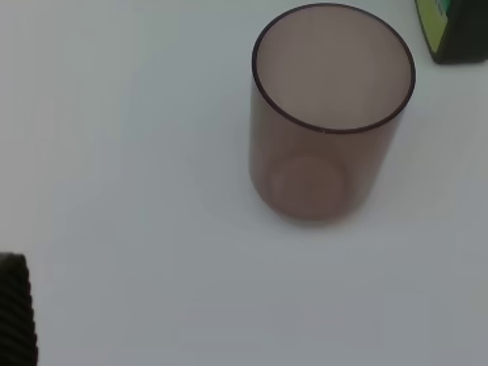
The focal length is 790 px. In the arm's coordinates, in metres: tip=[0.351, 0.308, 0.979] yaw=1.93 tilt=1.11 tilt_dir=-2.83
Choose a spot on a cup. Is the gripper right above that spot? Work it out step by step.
Cup: pixel (331, 108)
Spot straight below the gripper: below the picture
Gap right in the picture ≈ 0.051 m
Gap up in the picture ≈ 0.192 m
Picture right, in the arm's axes = (cos(yaw), sin(yaw)) = (cos(1.93), sin(1.93)) = (-0.352, 0.936)
Picture up, in the arm's axes = (-sin(yaw), cos(yaw)) = (-0.936, -0.352)
Move = gap right · picture right + gap up · picture up = 0.051 · (-0.352, 0.936) + 0.192 · (-0.936, -0.352) = (-0.198, -0.020) m
New position = tip + move = (0.351, 0.308) + (-0.198, -0.020) = (0.153, 0.288) m
Length of the move = √((-0.198)² + (-0.020)²) = 0.199 m
Lined up (within 0.02 m)? 0.199 ≥ 0.02, so no
